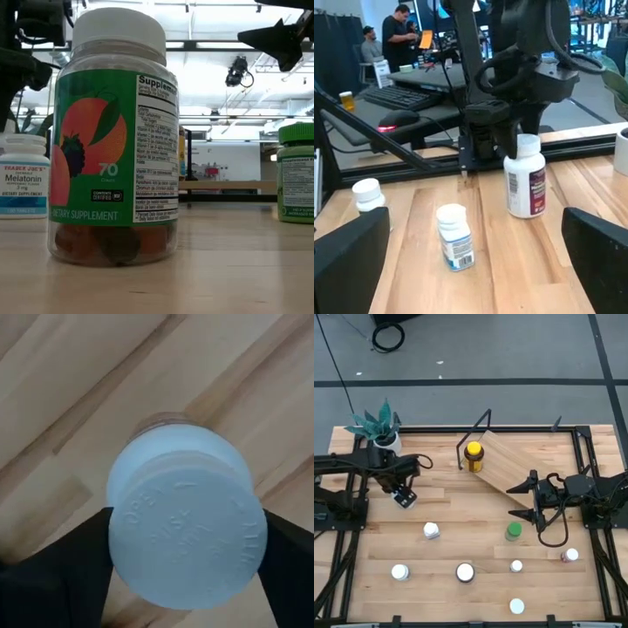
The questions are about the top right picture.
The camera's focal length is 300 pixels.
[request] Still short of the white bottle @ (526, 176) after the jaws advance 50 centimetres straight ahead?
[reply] No
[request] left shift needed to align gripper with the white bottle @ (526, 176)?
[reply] No
